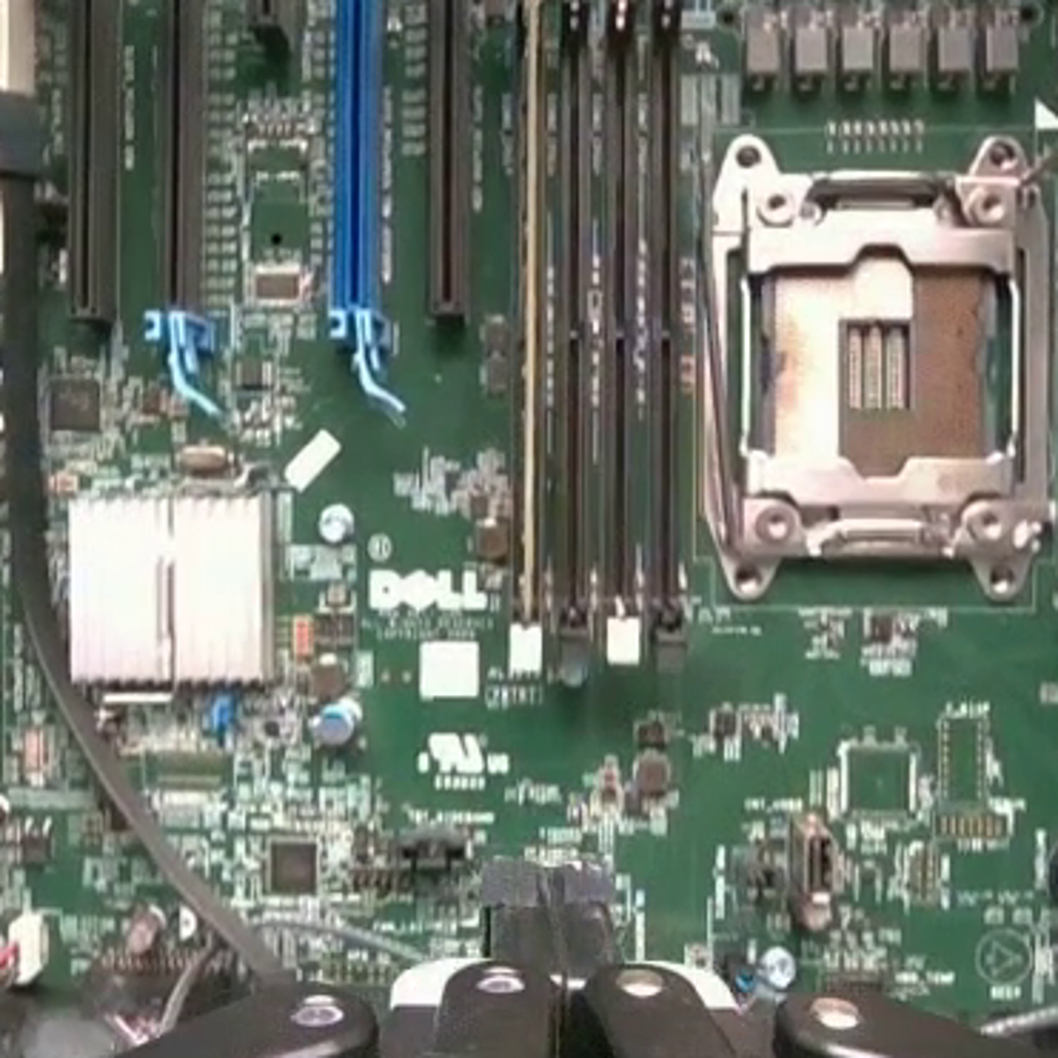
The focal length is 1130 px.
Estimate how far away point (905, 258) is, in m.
0.247
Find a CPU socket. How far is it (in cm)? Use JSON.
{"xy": [874, 335], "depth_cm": 24.9}
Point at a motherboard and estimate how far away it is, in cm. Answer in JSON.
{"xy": [628, 437], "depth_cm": 25.1}
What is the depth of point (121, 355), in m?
0.260
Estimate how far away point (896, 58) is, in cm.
24.4
